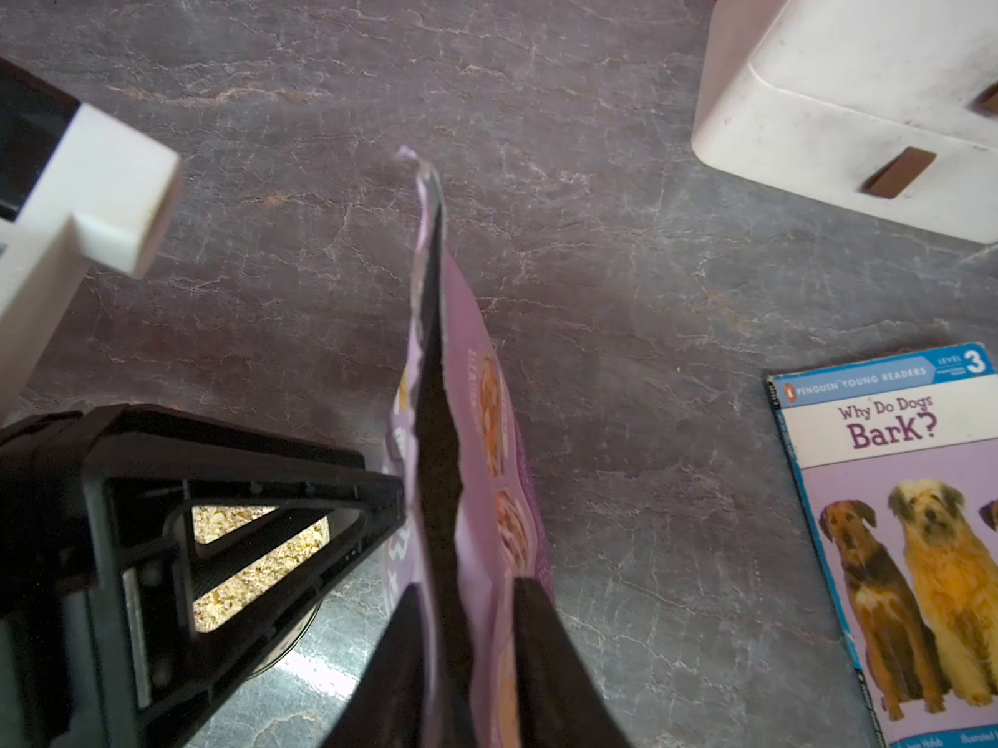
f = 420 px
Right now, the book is 37.2 cm from the gripper tips.
